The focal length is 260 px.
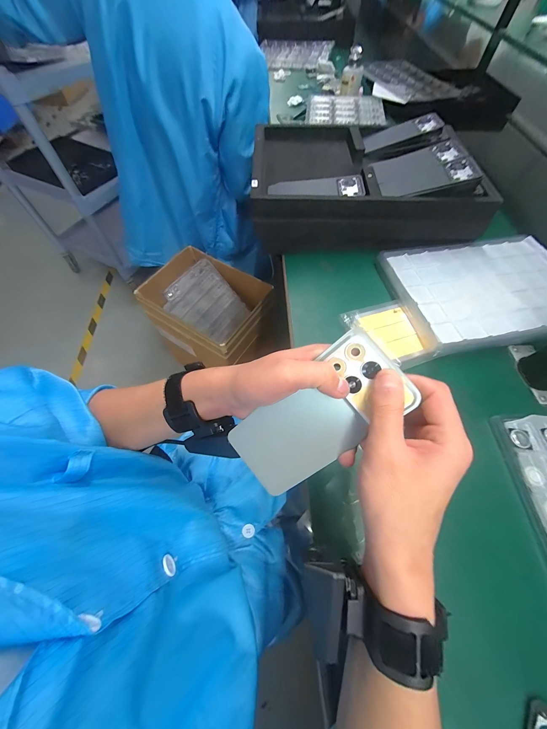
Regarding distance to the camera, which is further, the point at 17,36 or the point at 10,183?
the point at 10,183

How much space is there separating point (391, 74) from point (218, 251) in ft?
2.765

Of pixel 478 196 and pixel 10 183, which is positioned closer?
pixel 478 196

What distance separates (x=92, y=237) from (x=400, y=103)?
60.48 inches

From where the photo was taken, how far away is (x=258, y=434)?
0.244 metres

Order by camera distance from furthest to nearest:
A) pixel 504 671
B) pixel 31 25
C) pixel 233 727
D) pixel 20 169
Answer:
pixel 20 169
pixel 31 25
pixel 504 671
pixel 233 727

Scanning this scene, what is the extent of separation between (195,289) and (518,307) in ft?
2.810

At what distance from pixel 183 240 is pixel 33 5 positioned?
609 millimetres

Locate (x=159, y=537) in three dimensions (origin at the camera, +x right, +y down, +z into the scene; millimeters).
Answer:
(-115, 176, 267)

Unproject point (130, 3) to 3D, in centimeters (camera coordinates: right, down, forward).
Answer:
(-30.5, -76.9, 56.1)

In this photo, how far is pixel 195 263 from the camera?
946 mm

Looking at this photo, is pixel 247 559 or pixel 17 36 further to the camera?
pixel 17 36

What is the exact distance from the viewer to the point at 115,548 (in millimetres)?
223

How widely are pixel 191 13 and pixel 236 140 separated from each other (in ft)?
0.758

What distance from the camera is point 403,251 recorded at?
0.498m

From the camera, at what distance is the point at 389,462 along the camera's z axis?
0.167 metres

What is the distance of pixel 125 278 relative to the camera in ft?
4.828

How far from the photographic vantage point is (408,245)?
0.503 m

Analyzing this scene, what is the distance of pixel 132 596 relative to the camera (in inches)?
8.09

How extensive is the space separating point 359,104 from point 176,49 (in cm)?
53.2

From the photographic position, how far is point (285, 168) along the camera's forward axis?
0.545 meters

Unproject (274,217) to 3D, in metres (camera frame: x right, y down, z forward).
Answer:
(0.003, -0.262, 0.469)

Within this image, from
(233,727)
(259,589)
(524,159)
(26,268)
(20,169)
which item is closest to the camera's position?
(233,727)
